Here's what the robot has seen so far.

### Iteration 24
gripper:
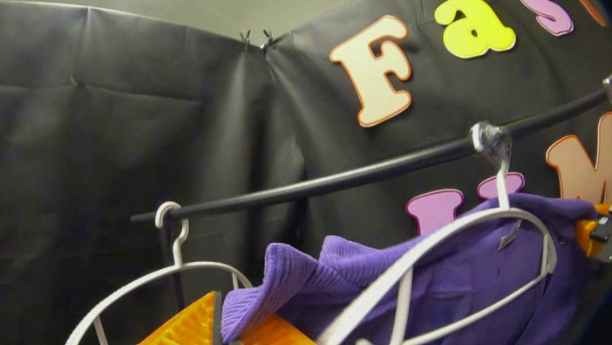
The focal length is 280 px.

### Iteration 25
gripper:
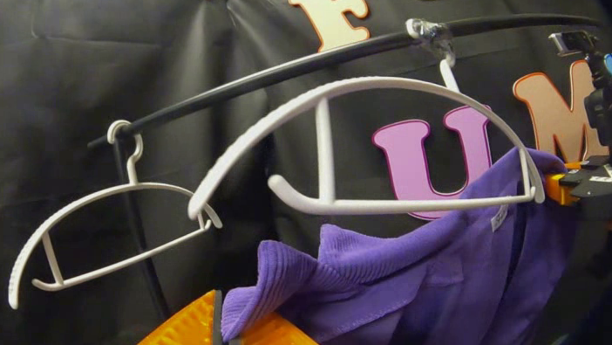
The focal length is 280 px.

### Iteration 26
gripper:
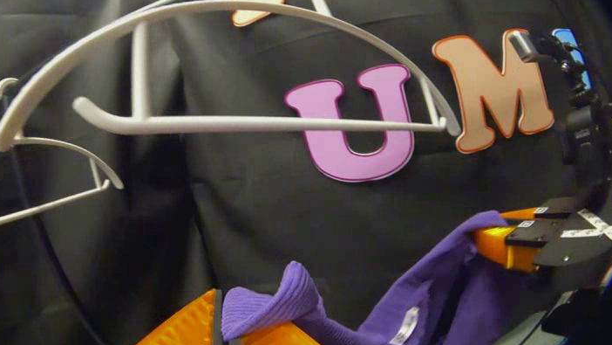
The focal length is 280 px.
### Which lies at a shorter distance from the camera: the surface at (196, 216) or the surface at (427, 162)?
It's the surface at (427, 162).

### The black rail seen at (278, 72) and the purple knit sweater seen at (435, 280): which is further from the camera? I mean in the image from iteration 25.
Probably the black rail.

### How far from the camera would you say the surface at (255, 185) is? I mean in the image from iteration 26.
Estimated at 0.707 metres.

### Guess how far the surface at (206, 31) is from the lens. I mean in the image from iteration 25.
It's roughly 0.786 metres from the lens.

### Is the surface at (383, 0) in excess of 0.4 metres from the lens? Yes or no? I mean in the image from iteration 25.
Yes.

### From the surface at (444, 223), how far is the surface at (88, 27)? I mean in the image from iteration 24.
I get 1.090 metres.

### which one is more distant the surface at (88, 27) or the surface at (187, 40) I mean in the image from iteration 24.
That would be the surface at (187, 40).

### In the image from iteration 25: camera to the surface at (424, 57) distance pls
0.626 metres from the camera.

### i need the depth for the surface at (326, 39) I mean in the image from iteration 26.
Maybe 0.630 metres.

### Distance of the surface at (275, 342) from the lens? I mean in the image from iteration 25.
The surface at (275, 342) sits about 0.090 metres away.

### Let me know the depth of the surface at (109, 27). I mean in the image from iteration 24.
Around 0.525 metres.

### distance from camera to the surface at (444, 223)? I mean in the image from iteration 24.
Around 0.639 metres.

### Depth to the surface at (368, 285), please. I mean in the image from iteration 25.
That's 0.145 metres.

